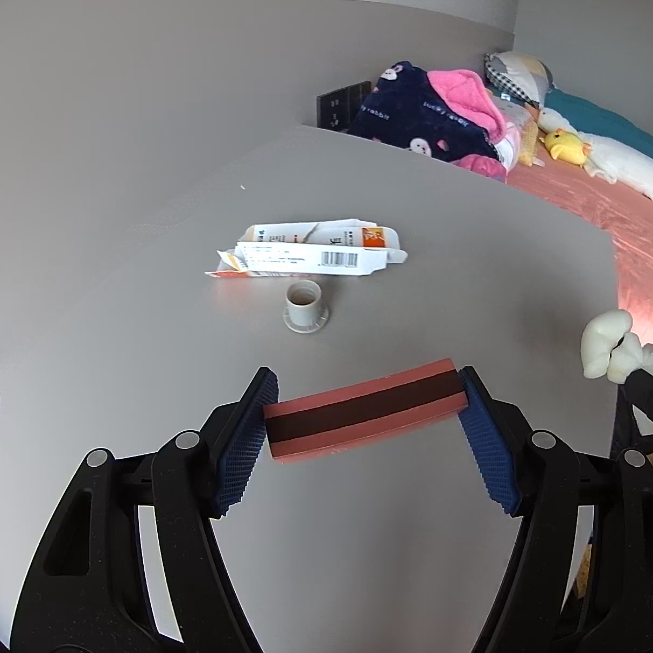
Could you tell me the width of the pink-and-black striped box in m? 0.019
Tell me the distance from the camera to the torn carton. Report lengths in m. 0.224
How far off is the pink-and-black striped box at (366, 414) from the torn carton at (307, 255) in m? 0.148
